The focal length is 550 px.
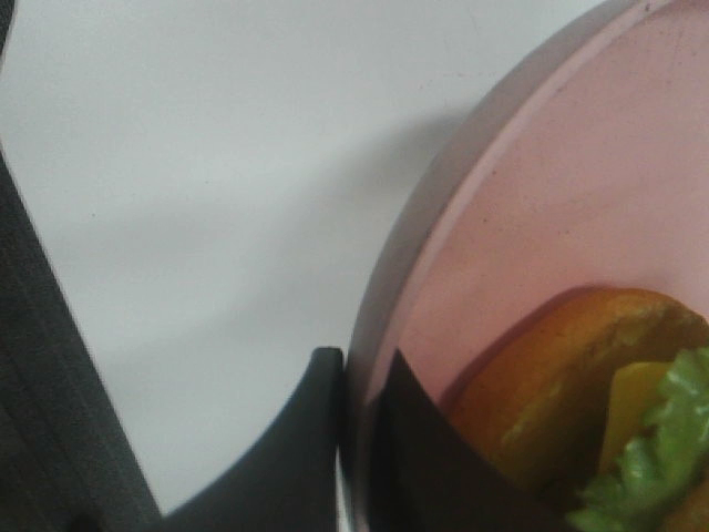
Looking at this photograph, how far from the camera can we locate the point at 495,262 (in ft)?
0.44

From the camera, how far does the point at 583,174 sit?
0.14 metres

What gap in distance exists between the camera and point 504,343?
145mm

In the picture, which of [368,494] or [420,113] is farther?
[420,113]

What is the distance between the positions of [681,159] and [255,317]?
17.1 cm

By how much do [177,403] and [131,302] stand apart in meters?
0.05

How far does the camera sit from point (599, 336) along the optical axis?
13.6 cm

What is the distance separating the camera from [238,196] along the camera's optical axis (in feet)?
0.75

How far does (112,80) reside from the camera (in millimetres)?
199

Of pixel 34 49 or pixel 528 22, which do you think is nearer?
pixel 34 49

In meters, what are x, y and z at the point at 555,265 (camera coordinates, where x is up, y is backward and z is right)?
(-0.005, -0.144, 0.052)

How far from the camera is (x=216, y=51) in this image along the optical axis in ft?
0.70

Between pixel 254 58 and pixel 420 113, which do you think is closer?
pixel 254 58

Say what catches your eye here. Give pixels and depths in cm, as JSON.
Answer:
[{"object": "burger", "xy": [554, 388], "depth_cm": 12.9}, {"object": "pink plate", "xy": [532, 222], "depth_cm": 13.5}]

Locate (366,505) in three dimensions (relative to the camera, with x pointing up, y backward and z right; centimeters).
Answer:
(-4.8, -10.2, 0.2)

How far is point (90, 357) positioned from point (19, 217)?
0.194ft

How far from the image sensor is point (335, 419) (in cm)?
9.5

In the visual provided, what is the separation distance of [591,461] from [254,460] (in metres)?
0.09
